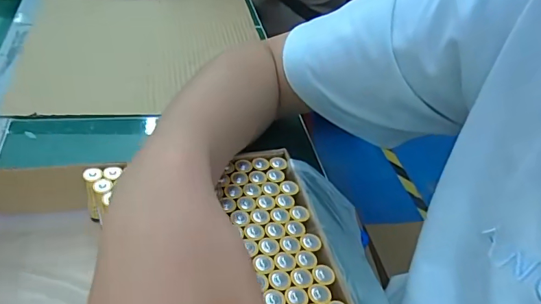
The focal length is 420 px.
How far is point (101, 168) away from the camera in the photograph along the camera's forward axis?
0.973 feet

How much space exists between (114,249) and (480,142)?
8.40 inches

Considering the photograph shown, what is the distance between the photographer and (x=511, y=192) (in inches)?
9.87

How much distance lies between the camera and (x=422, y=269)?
1.026 ft

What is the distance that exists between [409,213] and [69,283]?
126.5 centimetres

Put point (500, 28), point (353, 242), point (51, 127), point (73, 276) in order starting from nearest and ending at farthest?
1. point (500, 28)
2. point (73, 276)
3. point (353, 242)
4. point (51, 127)

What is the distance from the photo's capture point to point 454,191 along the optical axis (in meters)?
0.281

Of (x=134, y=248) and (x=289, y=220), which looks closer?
(x=134, y=248)

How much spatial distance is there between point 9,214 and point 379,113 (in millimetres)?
295

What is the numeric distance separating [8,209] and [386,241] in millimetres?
1038

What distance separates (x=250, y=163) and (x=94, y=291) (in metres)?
0.175

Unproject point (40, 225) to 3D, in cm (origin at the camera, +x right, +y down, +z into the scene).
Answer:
(-17.8, 5.7, 30.6)

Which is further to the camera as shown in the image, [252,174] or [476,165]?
[252,174]

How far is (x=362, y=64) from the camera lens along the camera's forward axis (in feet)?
1.025

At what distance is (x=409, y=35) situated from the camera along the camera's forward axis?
28.4 centimetres

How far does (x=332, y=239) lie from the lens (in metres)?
0.327

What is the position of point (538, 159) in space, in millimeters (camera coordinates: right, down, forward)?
(136, 4, 236)

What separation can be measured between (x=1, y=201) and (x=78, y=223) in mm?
58

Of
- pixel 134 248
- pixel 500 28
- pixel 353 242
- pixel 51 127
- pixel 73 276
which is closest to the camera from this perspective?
pixel 134 248

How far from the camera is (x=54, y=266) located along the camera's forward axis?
283 mm

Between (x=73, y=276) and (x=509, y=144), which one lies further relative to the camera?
(x=73, y=276)

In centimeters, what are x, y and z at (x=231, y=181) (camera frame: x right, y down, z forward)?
(-3.0, 2.2, 30.9)

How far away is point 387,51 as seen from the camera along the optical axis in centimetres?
30.0
